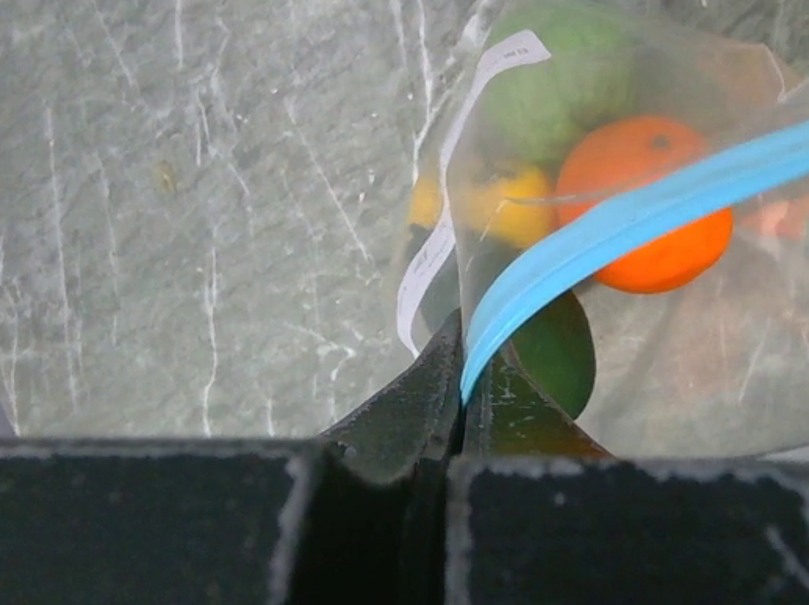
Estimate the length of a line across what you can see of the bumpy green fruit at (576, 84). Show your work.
Physical size ≈ 6.8 cm
Edge pixels: (500, 73), (633, 93)
Size in the image = √((633 - 500)² + (93 - 73)²) = 134 px
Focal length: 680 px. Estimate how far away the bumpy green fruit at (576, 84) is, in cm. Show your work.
Depth = focal length · physical size / size in the image = 680 · 6.8 / 134 = 34.5 cm
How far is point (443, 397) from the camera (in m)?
0.095
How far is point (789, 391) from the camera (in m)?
0.359
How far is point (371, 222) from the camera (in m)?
0.380
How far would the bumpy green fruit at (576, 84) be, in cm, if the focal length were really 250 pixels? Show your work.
Depth = focal length · physical size / size in the image = 250 · 6.8 / 134 = 12.7 cm
